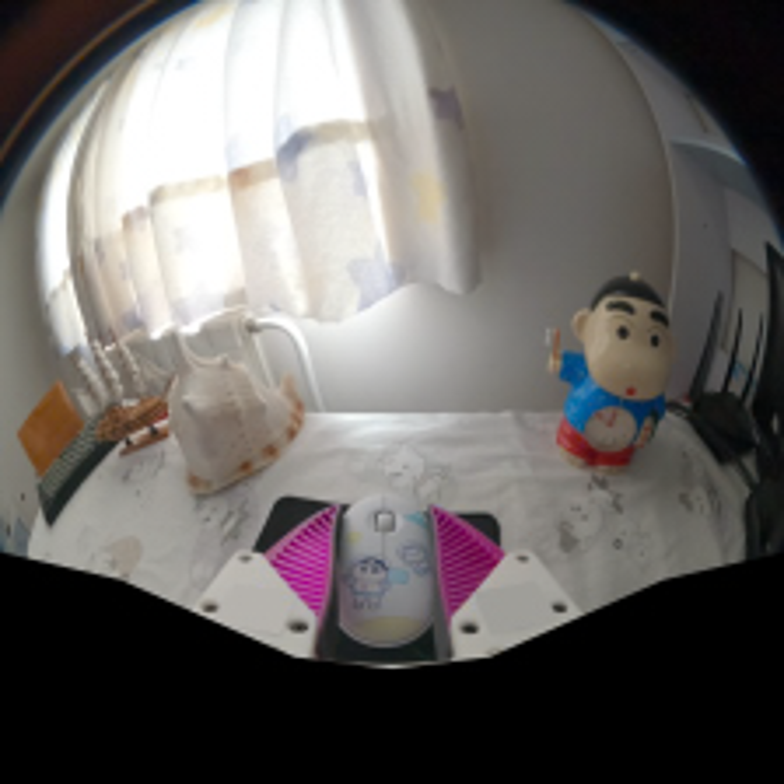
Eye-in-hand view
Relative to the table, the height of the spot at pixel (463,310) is 6.6 cm.
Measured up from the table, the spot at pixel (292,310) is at 11.9 cm.
